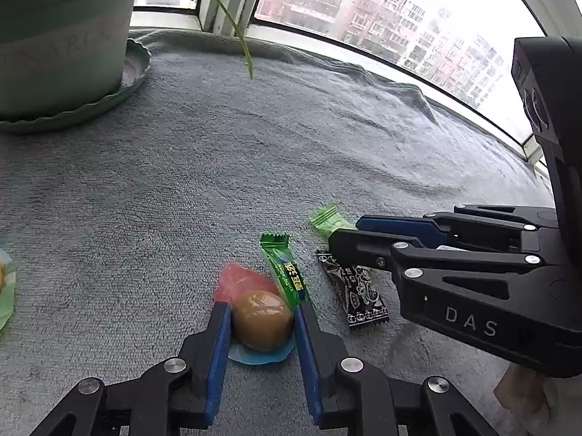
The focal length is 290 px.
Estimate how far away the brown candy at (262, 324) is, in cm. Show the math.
Actual size ≈ 2.6 cm
Opposite edges: (262, 290), (262, 351)
Size in pixels = 351 - 290 = 61 px
Depth = focal length × actual size / size in pixels = 290 × 2.6 / 61 = 12.4 cm
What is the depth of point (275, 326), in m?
0.115
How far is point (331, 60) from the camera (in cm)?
32.8
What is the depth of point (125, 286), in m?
0.121
